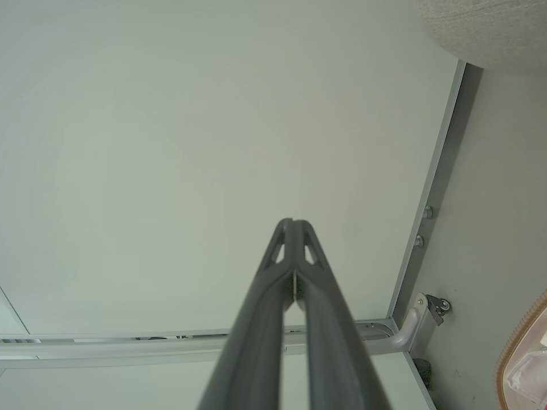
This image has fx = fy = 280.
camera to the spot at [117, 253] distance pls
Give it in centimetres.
It's 73.5 centimetres away.
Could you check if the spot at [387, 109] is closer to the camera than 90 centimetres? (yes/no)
yes
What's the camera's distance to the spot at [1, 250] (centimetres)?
70.4 centimetres from the camera.
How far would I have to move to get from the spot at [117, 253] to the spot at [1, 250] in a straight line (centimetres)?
Looks like 28.4 centimetres.
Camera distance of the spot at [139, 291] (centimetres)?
About 80.2 centimetres from the camera.
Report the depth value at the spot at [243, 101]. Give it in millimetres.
Looks like 584 millimetres.
